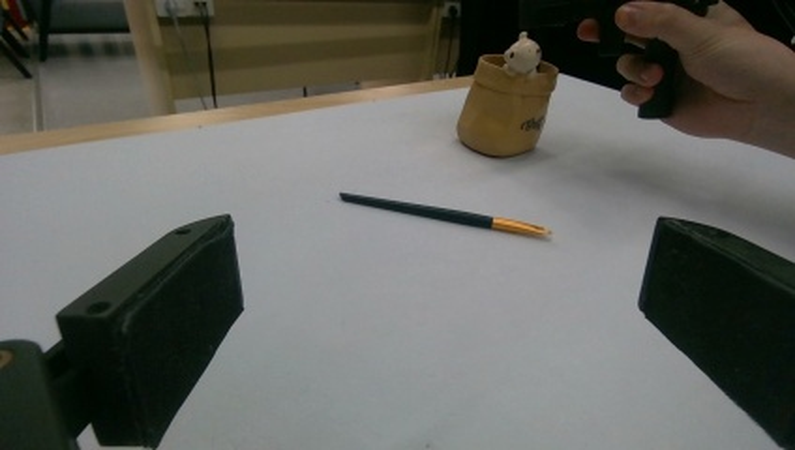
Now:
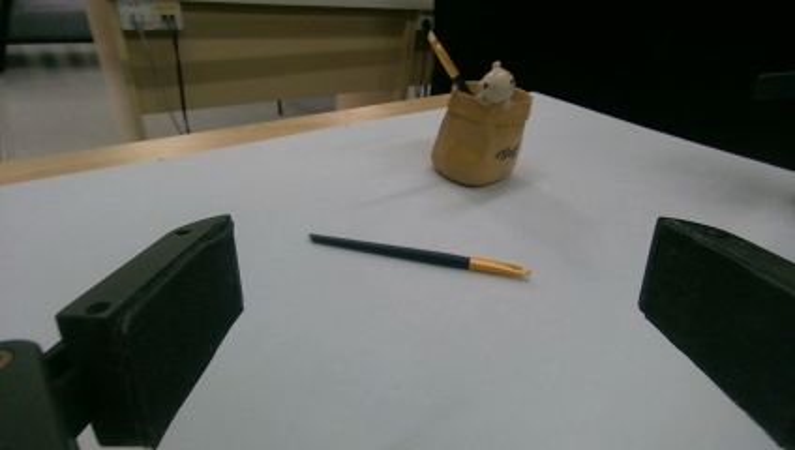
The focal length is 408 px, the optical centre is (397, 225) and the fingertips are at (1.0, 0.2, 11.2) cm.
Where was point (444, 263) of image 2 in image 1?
[468, 222]
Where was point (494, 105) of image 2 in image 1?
[519, 75]
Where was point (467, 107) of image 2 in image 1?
[493, 78]
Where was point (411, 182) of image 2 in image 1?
[437, 153]
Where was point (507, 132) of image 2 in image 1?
[532, 102]
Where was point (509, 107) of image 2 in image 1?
[534, 78]
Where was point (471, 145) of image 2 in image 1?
[496, 115]
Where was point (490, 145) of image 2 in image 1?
[515, 115]
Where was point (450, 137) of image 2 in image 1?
[476, 108]
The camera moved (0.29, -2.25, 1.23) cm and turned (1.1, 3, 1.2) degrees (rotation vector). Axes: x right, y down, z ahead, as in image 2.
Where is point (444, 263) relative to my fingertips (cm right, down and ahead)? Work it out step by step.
Same point in image 1: (468, 222)
Lens distortion: small
Corrected for the turn = (468, 222) rotated by (-1.1, -3, -1.2) degrees = (446, 229)
Parallax in y = 229 − 263 = -34 px
Pixels from centre = 229 − 225 = 4 px
Depth = (focal length × move down − pixels from centre × move ahead) ÷ parallax = (408 × (-2.25) − 4 × 1.23) ÷ (-34) = (-918 − 4.92) ÷ (-34) = -922.92 ÷ (-34) = 27.1 cm
Right of the camera = (x − centre x) × depth ÷ focal length = (444 − 397) × 27.1 ÷ 408 = 3.1 cm
Down from the camera = (y − centre y) × depth ÷ focal length = (263 − 225) × 27.1 ÷ 408 = 2.5 cm
Offset = (right, down, depth) − fingertips = (3.1, 2.5, 27.1) − (1.0, 0.2, 11.2) = (2.1, 2.3, 15.9) cm
Would the fingertips close on that exact spot? no
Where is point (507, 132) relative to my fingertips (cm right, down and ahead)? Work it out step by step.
Same point in image 1: (532, 102)
Lens distortion: small
Corrected for the turn = (532, 102) rotated by (-1.1, -3, -1.2) degrees = (506, 110)
Parallax in y = 110 − 132 = -22 px
Pixels from centre = 110 − 225 = -115 px
Depth = (focal length × move down − pixels from centre × move ahead) ÷ parallax = (408 × (-2.25) − (-115) × 1.23) ÷ (-22) = (-918 − (-141.45)) ÷ (-22) = -776.55 ÷ (-22) = 35.3 cm
Right of the camera = (x − centre x) × depth ÷ focal length = (507 − 397) × 35.3 ÷ 408 = 9.5 cm
Down from the camera = (y − centre y) × depth ÷ focal length = (132 − 225) × 35.3 ÷ 408 = -8.0 cm
Offset = (right, down, depth) − fingertips = (9.5, -8.0, 35.3) − (1.0, 0.2, 11.2) = (8.5, -8.2, 24.1) cm
Would the fingertips close on that exact spot? no
